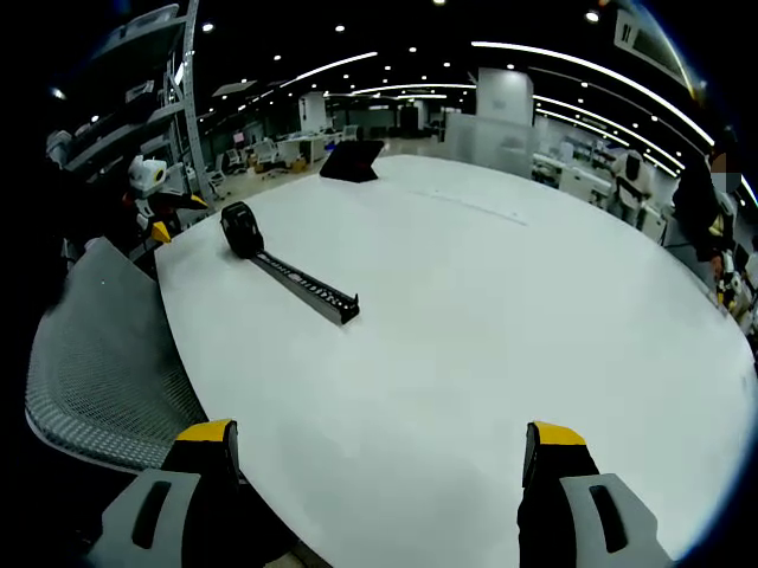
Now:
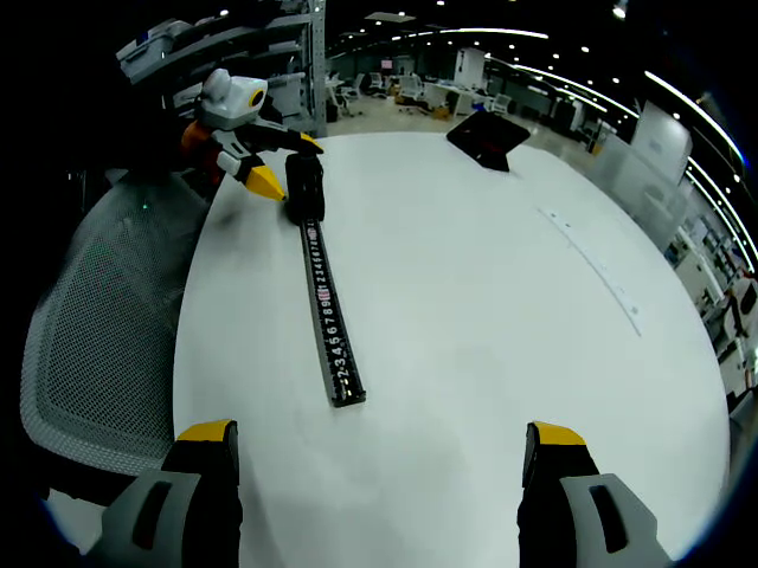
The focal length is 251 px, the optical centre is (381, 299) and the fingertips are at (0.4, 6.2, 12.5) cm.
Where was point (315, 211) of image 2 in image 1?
[257, 243]
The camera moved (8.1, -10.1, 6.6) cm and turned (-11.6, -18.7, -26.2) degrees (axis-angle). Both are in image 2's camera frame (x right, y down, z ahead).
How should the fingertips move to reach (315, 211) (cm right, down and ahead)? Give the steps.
Match in image 1: (257, 243)
Lens distortion: too large to triangulate
Estimated depth ≈ 30.2 cm
Right of the camera ≈ -8.5 cm
Down from the camera ≈ -11.5 cm
Offset = (right, down, depth) - fingertips = (-8.5, -11.5, 30.2) - (0.4, 6.2, 12.5) = (-8.9, -17.7, 17.7) cm
Between the fingers? no
